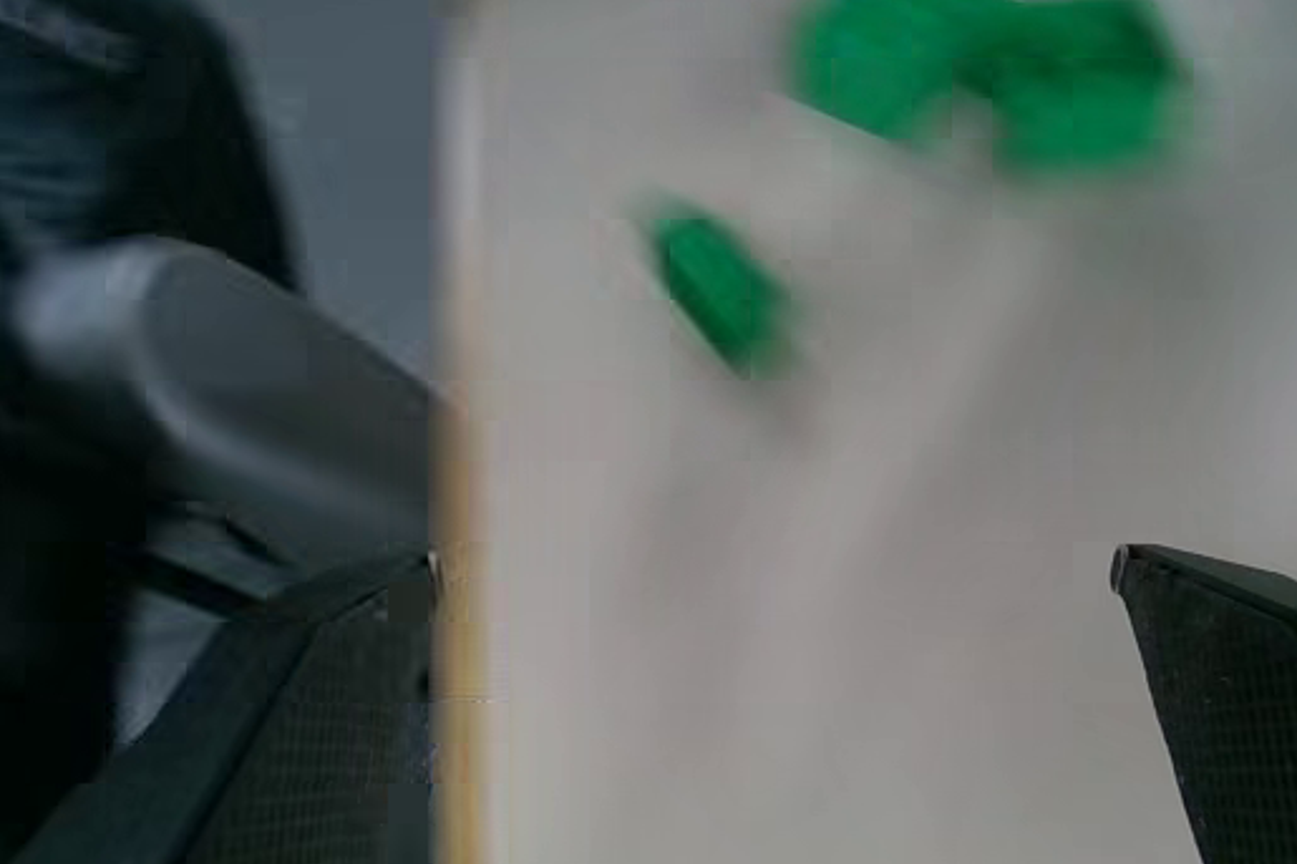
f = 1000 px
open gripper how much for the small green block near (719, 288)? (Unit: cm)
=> 1.6
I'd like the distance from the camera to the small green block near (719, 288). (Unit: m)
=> 0.183
